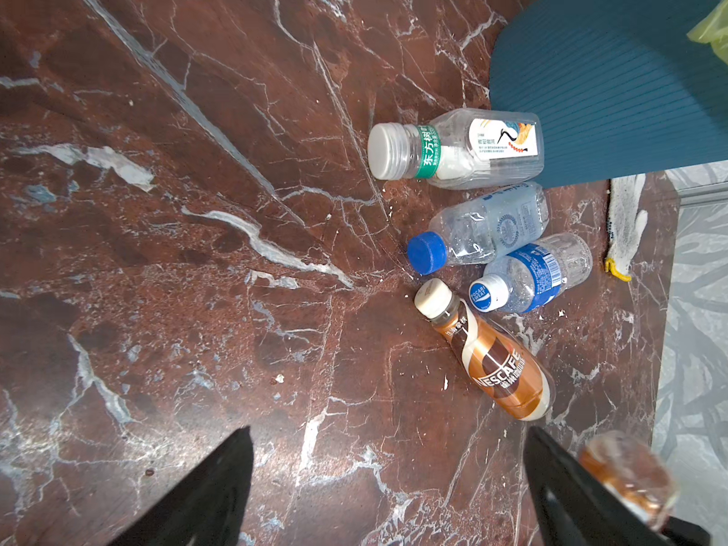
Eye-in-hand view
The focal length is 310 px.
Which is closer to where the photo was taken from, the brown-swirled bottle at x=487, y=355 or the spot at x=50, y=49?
The spot at x=50, y=49 is the nearer one.
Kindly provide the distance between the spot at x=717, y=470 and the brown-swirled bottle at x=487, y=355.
I'd say 66.2 centimetres.
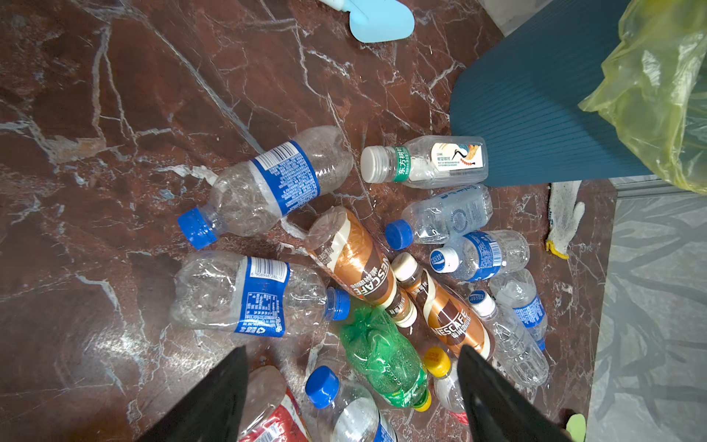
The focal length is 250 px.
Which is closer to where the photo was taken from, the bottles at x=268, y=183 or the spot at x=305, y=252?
The bottles at x=268, y=183 is the nearer one.
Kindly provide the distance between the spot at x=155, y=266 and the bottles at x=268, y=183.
I'd say 12.1 centimetres.
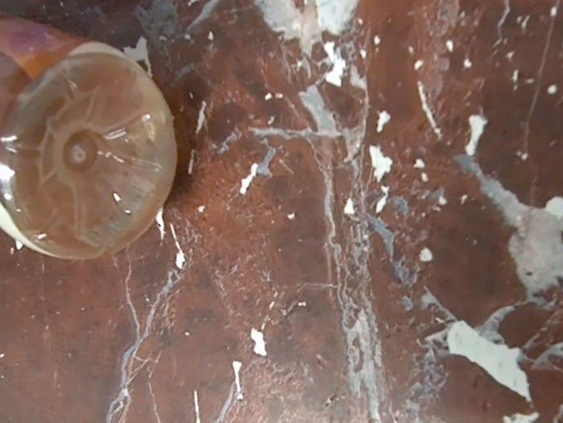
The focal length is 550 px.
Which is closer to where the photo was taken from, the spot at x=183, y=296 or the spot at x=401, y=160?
The spot at x=401, y=160 is the nearer one.
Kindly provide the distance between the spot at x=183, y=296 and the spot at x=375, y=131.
I'd say 8.6 centimetres.
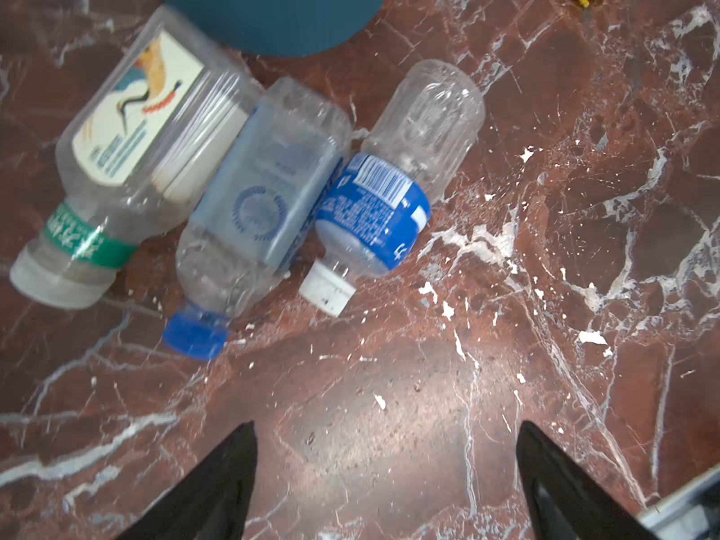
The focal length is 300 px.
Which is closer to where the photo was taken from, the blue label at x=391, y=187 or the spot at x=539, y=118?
The blue label at x=391, y=187 is the nearer one.
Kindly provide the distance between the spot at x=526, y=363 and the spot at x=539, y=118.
I'd say 19.6 centimetres.
